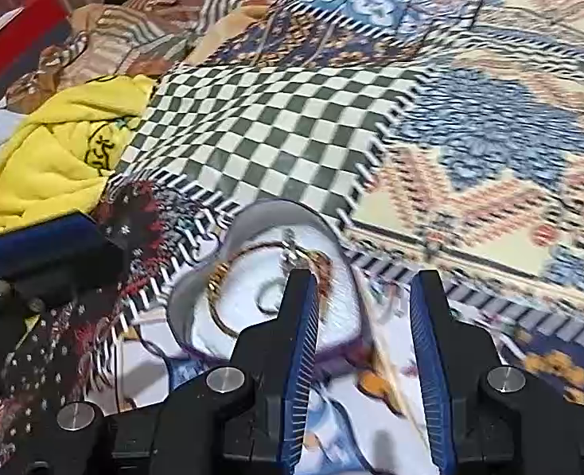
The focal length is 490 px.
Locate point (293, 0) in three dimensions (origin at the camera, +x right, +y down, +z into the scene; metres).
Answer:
(-0.004, -0.282, 0.543)

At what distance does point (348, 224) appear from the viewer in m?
0.290

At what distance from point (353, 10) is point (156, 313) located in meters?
0.396

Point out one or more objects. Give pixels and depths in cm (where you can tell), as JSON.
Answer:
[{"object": "gold bangle", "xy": [214, 285]}, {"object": "red box", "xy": [16, 33], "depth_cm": 102.4}, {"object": "quilt", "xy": [531, 157], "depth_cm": 26.1}]

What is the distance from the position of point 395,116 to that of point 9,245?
23.5cm

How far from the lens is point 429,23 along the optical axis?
0.505 metres

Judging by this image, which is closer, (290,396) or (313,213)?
(290,396)

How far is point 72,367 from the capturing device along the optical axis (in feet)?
0.987

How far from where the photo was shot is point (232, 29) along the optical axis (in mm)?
614

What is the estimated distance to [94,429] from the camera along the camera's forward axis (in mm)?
70

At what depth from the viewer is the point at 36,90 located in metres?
0.833

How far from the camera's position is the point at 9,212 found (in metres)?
0.497

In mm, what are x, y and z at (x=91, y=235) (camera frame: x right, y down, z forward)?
(-80, 1, 184)

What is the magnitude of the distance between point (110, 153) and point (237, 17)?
0.912 feet

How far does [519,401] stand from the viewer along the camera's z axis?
2.80 inches

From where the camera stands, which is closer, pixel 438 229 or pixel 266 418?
pixel 266 418

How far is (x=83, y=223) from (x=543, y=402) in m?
0.168

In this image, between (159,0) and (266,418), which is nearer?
(266,418)
